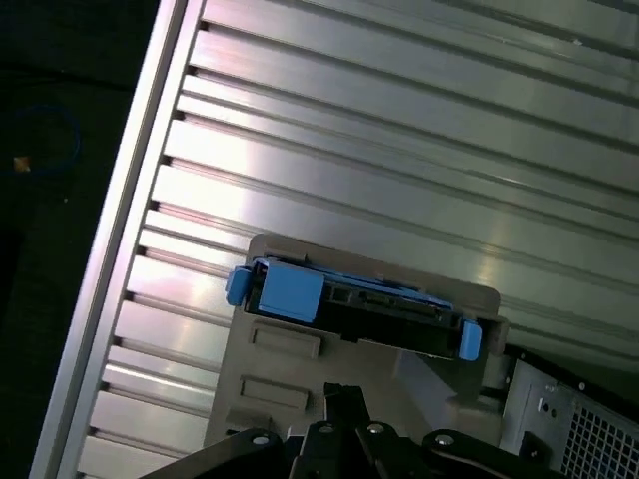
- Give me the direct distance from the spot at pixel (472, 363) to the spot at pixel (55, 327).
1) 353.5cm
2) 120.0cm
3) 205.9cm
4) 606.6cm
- 2
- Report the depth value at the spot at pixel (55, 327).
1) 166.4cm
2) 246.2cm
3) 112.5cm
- 3
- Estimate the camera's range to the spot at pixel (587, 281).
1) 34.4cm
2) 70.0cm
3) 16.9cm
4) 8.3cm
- 1
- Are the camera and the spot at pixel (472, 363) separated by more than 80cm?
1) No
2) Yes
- 1
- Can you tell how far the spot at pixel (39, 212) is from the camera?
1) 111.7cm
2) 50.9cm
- 1
